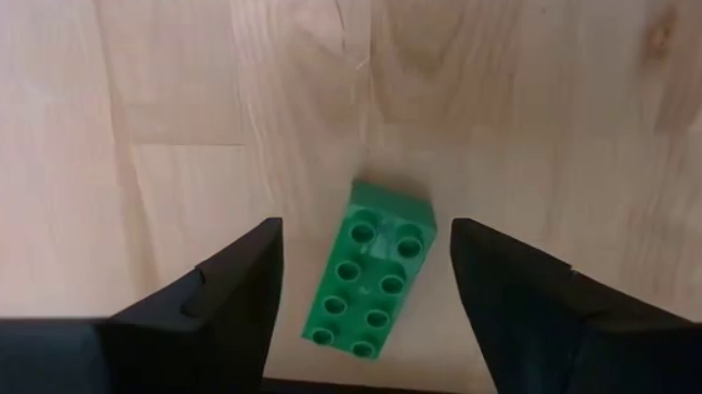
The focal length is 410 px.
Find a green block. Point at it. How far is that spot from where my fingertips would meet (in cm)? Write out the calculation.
Where the fingertips would meet: at (366, 243), depth ≈ 11.0 cm
Green block: at (388, 230), depth ≈ 13.4 cm
Ahead = object depth - fingertip depth = 13.4 - 11.0 = 2.4 cm
Right of the fingertips ≈ 1.0 cm
Down from the fingertips ≈ 0.0 cm
Total distance = sqrt(ahead^2 + right^2 + down^2) = sqrt(2.4^2 + 1.0^2 + 0.0^2) = 2.6 cm
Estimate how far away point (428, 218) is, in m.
0.137
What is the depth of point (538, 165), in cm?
14.0
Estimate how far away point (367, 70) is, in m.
0.134
